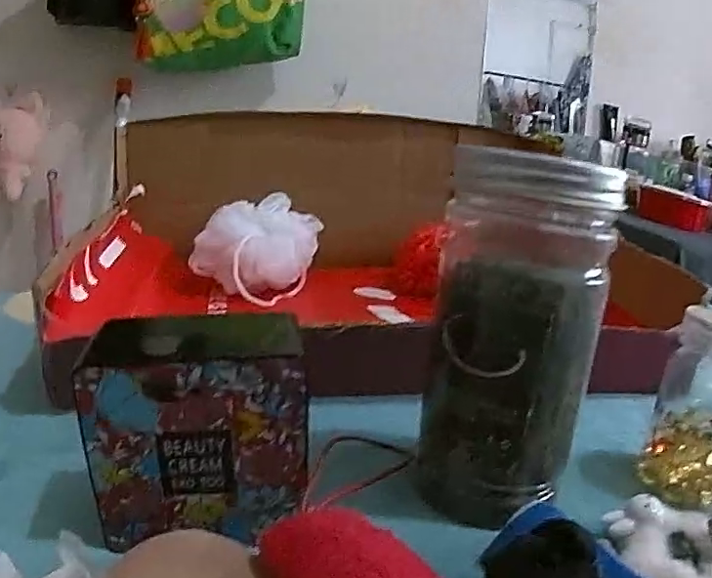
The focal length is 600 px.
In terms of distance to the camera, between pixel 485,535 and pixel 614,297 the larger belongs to pixel 614,297.
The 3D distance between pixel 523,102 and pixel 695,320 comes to 132 centimeters.
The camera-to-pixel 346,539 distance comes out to 14 centimeters.
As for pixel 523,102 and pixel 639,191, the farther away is pixel 523,102.
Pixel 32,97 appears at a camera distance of 118 centimeters.
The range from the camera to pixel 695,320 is 21 centimeters.
